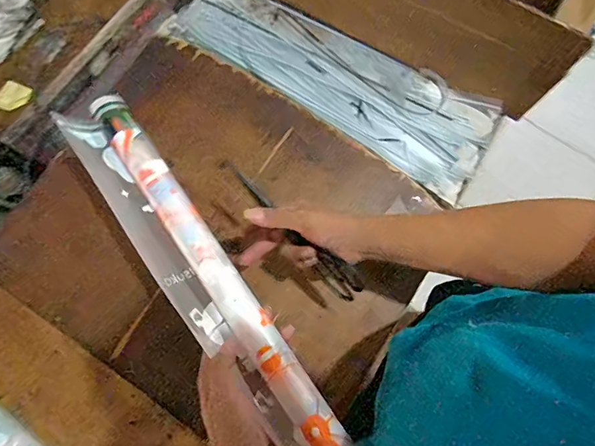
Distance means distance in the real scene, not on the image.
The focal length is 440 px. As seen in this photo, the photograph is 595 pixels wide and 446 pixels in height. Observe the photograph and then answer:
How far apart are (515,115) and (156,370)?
68.4 cm

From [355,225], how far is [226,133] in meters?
0.334

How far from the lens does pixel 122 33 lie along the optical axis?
34.67 inches

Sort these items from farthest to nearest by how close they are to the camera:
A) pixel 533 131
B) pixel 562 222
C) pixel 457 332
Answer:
1. pixel 533 131
2. pixel 457 332
3. pixel 562 222

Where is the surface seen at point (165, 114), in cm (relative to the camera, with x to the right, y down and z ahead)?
(-22.2, -18.4, 73.3)

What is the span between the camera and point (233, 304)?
0.486 m

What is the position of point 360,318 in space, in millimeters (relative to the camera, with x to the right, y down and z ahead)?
(96, 144, 664)

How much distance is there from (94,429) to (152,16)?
76.5cm

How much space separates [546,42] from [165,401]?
71.4cm

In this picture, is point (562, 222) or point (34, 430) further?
point (34, 430)

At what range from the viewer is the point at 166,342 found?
65.5cm

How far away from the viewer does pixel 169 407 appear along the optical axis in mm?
644

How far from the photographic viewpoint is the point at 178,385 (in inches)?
25.48

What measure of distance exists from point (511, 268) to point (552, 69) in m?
0.329

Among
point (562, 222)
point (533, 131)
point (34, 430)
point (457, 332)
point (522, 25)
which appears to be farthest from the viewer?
point (533, 131)

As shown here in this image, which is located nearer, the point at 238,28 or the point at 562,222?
the point at 562,222

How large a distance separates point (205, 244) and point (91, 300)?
0.278 metres

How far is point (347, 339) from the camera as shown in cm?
66.7

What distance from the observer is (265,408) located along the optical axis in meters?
0.482

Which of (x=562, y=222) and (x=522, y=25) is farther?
(x=522, y=25)

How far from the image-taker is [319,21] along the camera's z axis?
768mm

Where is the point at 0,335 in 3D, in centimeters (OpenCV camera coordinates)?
(-44.2, 16.7, 66.7)

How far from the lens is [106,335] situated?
0.664 m
